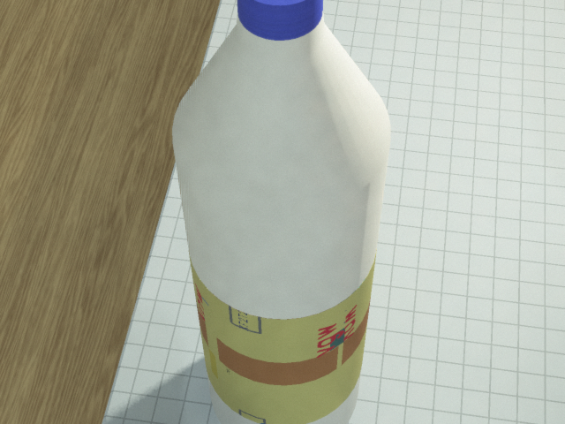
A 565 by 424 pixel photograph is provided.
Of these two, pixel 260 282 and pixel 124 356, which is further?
pixel 124 356

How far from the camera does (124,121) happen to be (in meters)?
1.667

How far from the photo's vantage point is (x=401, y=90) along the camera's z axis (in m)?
0.724

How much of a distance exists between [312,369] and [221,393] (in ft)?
0.239

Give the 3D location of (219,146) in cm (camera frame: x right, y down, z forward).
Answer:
(-2.3, -2.4, 36.7)

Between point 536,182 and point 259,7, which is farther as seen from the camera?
point 536,182

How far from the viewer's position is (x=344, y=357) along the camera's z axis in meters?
0.489

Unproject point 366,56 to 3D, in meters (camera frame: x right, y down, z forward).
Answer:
(0.064, -0.118, 0.744)

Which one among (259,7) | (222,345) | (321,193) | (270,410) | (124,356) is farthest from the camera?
(124,356)

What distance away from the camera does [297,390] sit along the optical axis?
49.3cm

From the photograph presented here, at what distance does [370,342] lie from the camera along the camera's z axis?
23.69 inches

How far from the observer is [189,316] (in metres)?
0.613

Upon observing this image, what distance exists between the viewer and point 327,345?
46.5 cm

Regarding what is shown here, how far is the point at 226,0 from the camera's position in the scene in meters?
0.781

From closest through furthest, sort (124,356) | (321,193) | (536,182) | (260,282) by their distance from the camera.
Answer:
(321,193)
(260,282)
(124,356)
(536,182)

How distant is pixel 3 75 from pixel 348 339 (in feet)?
4.565

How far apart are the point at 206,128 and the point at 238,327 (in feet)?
0.379

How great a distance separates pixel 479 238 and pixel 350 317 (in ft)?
0.702

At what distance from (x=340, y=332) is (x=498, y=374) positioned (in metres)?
0.167

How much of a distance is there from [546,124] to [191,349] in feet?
0.992

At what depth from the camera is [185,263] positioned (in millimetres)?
636

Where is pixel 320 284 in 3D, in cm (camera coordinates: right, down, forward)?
(1.6, 3.1, 41.6)
